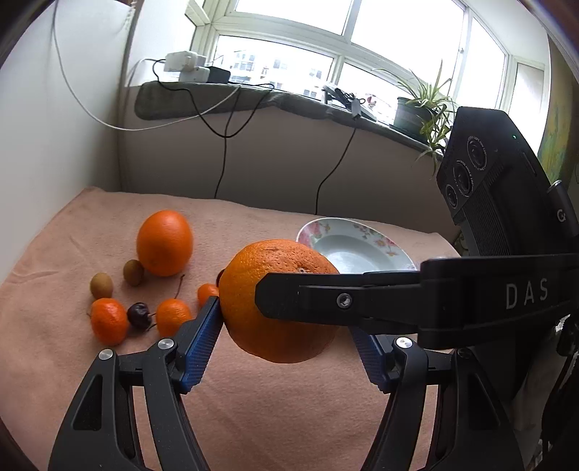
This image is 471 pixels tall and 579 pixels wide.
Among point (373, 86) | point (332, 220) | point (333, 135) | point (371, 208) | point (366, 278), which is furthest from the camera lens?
point (373, 86)

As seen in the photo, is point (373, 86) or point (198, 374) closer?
point (198, 374)

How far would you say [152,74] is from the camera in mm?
346

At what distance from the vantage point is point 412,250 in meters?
0.387

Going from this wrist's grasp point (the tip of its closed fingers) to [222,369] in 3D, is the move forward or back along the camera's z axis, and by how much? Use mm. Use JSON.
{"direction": "forward", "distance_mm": 25}

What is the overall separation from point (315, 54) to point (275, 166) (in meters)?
0.967

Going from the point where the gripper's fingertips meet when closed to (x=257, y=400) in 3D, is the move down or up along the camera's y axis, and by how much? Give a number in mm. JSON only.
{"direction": "down", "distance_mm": 89}

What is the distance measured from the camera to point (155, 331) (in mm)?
164

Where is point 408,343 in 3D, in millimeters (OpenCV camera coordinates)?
(48, 40, 71)

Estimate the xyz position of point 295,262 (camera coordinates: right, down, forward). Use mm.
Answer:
(5, 11, 112)

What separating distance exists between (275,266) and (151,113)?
0.465 metres

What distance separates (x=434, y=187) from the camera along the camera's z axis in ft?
1.881

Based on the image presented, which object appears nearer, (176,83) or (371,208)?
(176,83)

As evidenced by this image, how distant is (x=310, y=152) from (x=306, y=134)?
0.041 meters

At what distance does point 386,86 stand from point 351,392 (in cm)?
148.3

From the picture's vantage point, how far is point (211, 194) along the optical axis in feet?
1.588

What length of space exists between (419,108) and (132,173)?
0.765m

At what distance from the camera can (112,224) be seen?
0.248 metres

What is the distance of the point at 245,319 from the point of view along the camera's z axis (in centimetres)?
9.7

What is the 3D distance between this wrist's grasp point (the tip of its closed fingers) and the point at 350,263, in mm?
194

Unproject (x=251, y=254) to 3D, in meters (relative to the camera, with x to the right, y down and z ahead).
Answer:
(-0.017, 0.007, 0.113)

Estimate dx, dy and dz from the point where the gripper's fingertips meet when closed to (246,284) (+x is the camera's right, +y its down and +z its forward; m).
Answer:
(-0.018, -0.014, -0.028)

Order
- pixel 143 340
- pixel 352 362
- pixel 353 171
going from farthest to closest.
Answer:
pixel 353 171, pixel 352 362, pixel 143 340

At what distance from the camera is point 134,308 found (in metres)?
0.156

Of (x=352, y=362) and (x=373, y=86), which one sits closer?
(x=352, y=362)

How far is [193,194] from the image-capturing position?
0.478 m

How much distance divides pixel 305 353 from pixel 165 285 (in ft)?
0.567
